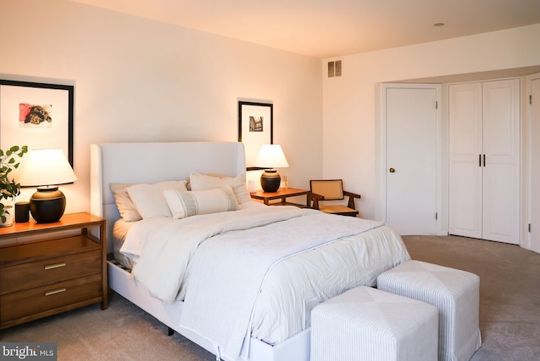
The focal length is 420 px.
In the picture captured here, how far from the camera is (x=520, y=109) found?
5097 mm

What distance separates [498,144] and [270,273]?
433 cm

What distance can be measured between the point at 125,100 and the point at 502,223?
469 centimetres

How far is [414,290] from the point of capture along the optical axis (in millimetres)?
2534

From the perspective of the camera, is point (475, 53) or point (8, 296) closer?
point (8, 296)

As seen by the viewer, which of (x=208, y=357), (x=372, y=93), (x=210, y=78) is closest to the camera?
(x=208, y=357)

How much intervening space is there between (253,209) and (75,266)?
149 centimetres

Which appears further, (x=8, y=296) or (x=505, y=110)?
(x=505, y=110)

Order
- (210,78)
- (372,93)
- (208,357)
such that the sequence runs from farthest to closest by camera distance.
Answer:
(372,93), (210,78), (208,357)

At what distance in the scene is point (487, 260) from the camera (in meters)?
4.61

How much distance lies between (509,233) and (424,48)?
99.4 inches

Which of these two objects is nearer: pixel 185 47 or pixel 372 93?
pixel 185 47

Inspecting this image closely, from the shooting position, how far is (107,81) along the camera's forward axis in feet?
12.5

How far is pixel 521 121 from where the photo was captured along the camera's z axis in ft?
16.8

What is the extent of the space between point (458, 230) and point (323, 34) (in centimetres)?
319

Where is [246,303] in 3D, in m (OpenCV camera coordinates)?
(-0.12, 0.65, 2.22)

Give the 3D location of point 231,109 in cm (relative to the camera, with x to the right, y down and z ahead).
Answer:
(-45, -81, 487)

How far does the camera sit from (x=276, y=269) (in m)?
2.24

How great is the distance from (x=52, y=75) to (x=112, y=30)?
0.69m

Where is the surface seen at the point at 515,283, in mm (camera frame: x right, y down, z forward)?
(2258, 943, 3879)

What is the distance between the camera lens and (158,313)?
2900 millimetres

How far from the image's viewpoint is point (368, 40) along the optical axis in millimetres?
5001

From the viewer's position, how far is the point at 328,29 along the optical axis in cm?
449
